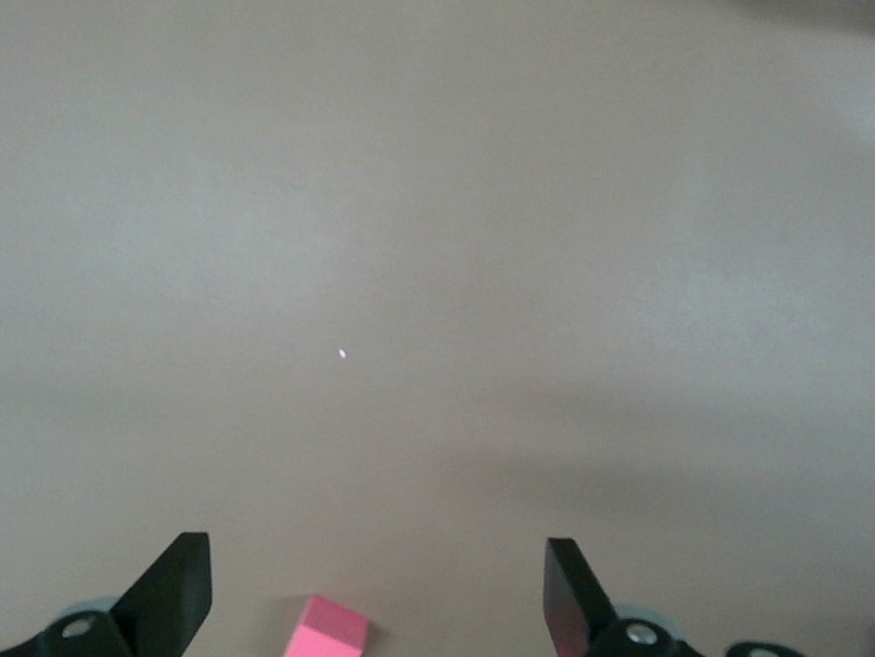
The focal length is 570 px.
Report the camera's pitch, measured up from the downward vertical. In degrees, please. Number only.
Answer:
3
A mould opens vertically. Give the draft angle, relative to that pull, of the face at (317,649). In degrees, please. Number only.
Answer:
86
